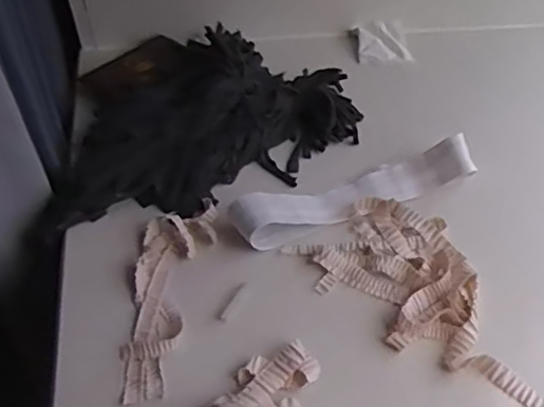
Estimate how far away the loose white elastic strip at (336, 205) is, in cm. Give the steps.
Opposite edges: (235, 230), (472, 161)
Real size ≈ 27.9 cm
Size in the image = √((472 - 235)² + (230 - 161)²) = 247 px
Focal length ≈ 620 px
Distance = focal length × real size / size in the image = 620 × 27.9 / 247 = 70.0 cm
